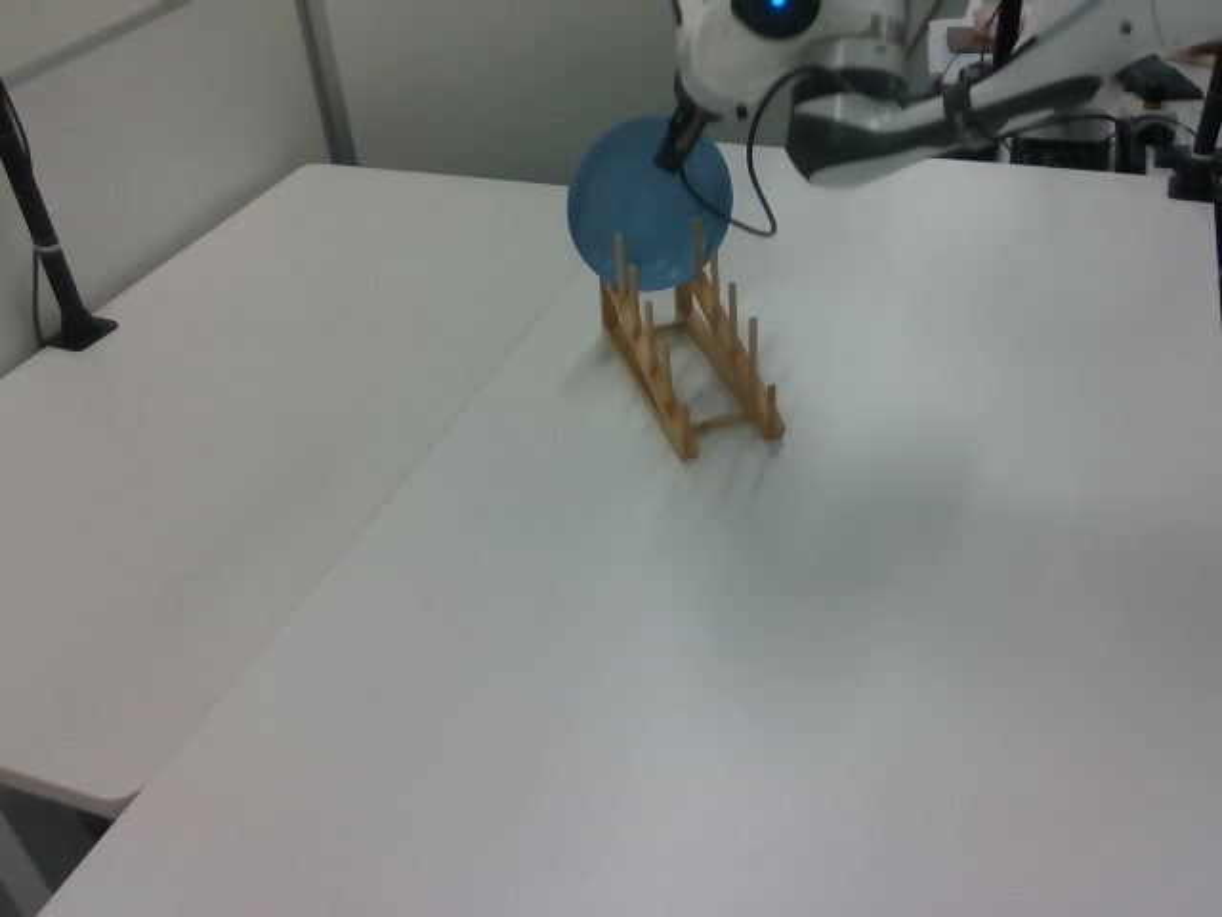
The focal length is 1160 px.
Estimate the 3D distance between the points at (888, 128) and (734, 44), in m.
0.146
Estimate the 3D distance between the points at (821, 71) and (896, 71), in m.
0.064
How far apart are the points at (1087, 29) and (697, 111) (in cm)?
38.3
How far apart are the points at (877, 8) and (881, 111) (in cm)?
8.7
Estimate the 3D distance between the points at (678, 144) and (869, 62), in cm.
24.6
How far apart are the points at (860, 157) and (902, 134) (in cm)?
3.9
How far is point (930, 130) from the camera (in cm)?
95.2
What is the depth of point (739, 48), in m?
0.958
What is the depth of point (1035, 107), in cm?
91.2
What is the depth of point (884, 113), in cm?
97.9
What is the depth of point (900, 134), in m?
0.967
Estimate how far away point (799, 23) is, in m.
0.937
